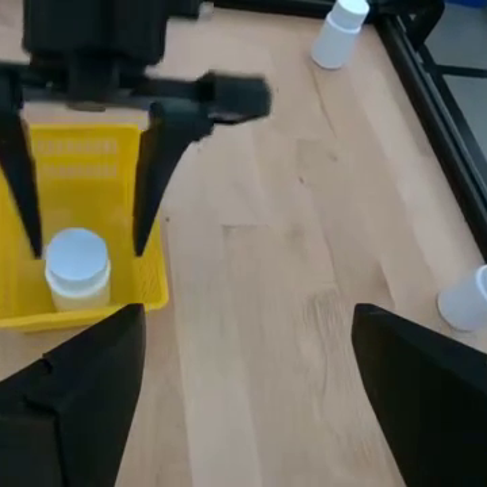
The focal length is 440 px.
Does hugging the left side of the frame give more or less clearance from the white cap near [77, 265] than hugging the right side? less
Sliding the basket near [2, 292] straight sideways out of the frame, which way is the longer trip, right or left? right
